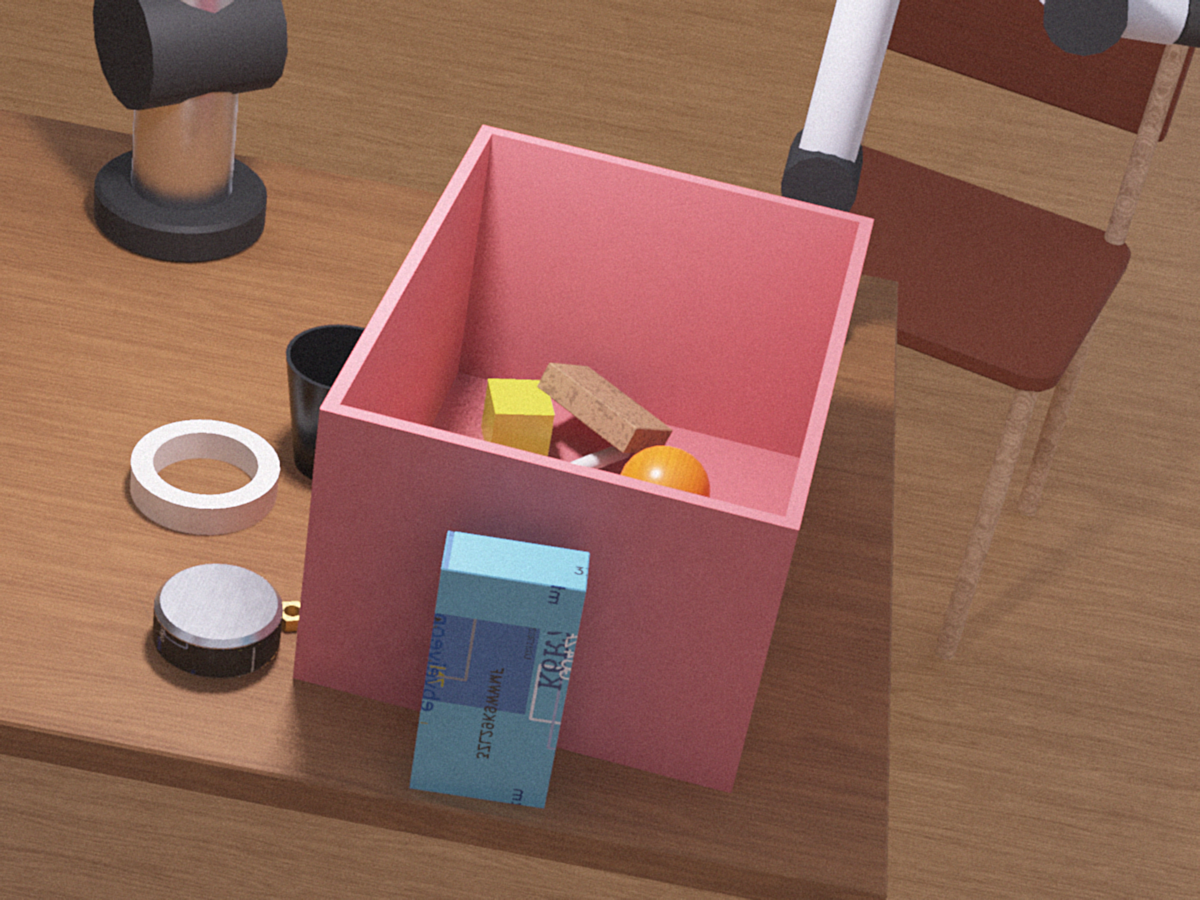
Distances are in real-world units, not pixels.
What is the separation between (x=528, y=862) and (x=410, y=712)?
1165mm

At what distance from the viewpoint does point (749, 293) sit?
1.766m

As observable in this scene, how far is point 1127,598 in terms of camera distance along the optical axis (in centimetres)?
324.4

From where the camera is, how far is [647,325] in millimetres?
1800

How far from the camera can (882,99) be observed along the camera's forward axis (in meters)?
4.395

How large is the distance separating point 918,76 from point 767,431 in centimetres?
280.3

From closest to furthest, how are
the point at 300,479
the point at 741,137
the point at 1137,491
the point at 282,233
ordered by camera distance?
1. the point at 300,479
2. the point at 282,233
3. the point at 1137,491
4. the point at 741,137

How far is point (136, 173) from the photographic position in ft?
6.356

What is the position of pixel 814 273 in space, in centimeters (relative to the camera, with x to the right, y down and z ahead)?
(16.1, -13.2, 174.5)

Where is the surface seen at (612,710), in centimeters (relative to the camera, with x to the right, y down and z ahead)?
(0.8, 16.8, 150.5)

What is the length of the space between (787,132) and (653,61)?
12.68 inches

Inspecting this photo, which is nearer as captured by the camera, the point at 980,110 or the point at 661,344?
the point at 661,344

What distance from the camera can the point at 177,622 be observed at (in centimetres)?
152.2

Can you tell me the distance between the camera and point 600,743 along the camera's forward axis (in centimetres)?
152.2

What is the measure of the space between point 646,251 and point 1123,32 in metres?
0.385

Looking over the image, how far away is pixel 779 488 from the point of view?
5.909 feet

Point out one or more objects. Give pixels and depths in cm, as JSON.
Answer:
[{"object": "box", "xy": [603, 408], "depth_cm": 174.7}]

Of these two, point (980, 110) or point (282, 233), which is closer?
point (282, 233)
